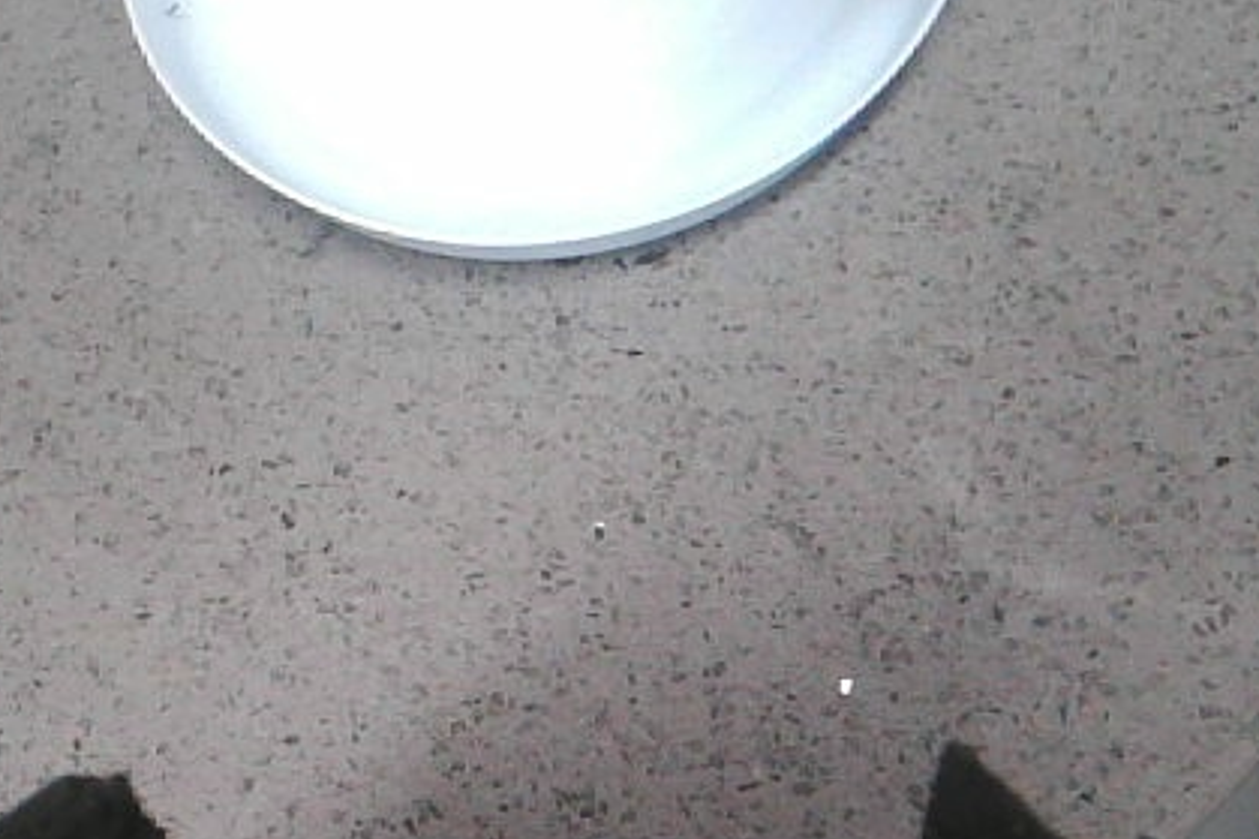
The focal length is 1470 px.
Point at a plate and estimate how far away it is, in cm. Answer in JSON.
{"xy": [467, 76], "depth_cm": 32.0}
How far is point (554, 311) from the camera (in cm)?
30.0
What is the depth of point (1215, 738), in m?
0.257
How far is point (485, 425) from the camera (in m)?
0.293
